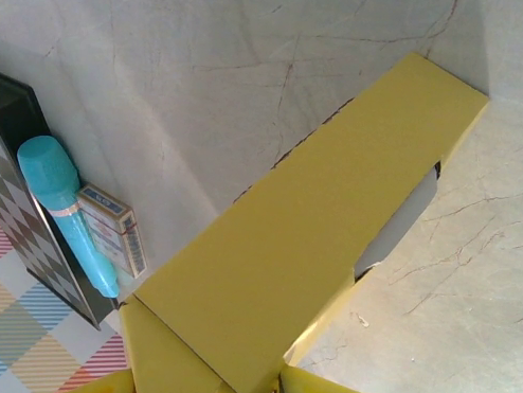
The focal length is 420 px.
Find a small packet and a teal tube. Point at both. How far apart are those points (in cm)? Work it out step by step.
Small packet: pixel (113, 232), depth ≈ 38.2 cm
Teal tube: pixel (70, 213), depth ≈ 39.8 cm
Gap in the image plane ≈ 4.9 cm
Depth gap = 39.8 - 38.2 = 1.6 cm
Distance = √(gap in the image plane² + depth gap²) = √(4.9² + 1.6²) = 5.2 cm
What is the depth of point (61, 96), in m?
0.327
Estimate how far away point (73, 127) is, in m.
0.346
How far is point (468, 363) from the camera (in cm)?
21.9
